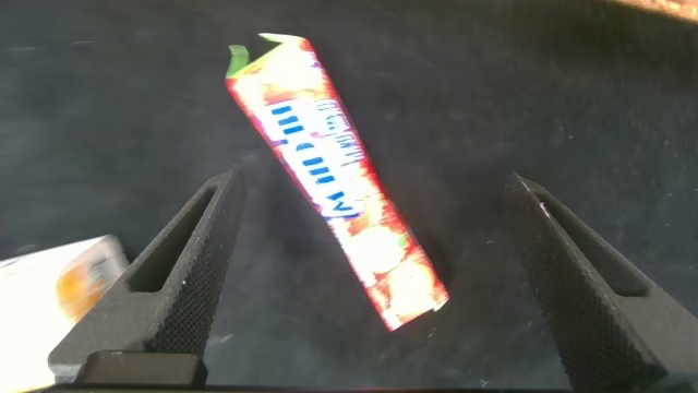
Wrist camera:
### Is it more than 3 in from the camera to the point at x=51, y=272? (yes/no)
Yes.

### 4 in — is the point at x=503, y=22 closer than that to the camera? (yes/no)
No.

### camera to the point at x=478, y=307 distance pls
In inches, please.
Maybe 6.9 in.

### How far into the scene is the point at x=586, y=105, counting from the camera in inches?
Looks like 5.8 in.

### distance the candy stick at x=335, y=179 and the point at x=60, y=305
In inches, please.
~4.1 in

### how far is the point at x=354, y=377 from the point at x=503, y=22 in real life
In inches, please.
Looks like 7.0 in.

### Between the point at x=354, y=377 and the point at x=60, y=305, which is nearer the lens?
The point at x=60, y=305.

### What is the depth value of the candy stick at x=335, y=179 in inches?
Looks like 5.1 in.

